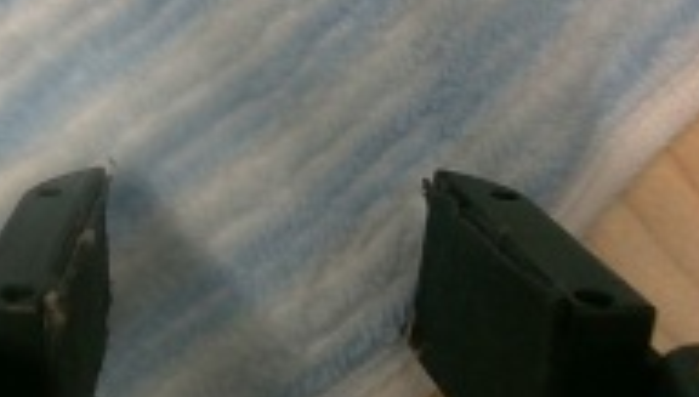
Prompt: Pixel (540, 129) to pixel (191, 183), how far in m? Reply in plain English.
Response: The distance from pixel (540, 129) to pixel (191, 183) is 0.046 meters.

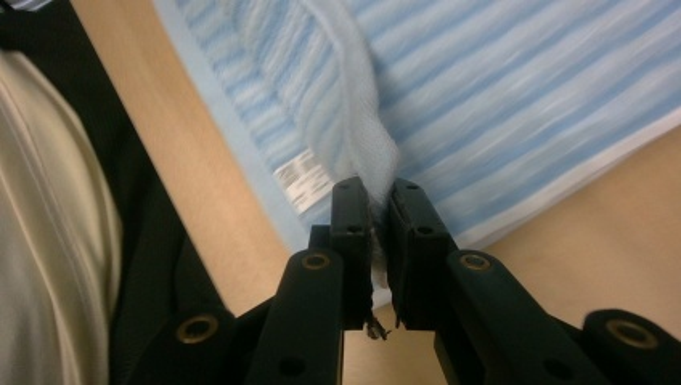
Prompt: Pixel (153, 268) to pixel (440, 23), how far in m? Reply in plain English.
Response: The distance from pixel (153, 268) to pixel (440, 23) is 0.217 meters.

